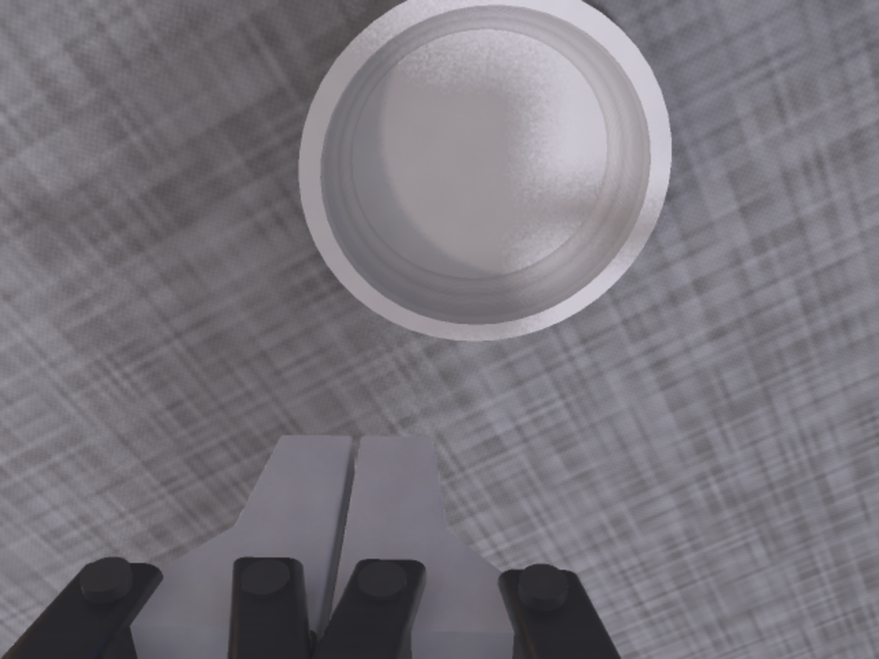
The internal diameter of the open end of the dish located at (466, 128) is 57 mm.
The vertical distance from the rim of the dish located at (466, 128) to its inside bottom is 9 mm.
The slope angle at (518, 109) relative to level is 0°.
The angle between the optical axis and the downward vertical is 30°.
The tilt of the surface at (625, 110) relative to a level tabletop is 59°.
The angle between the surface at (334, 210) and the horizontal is 65°.
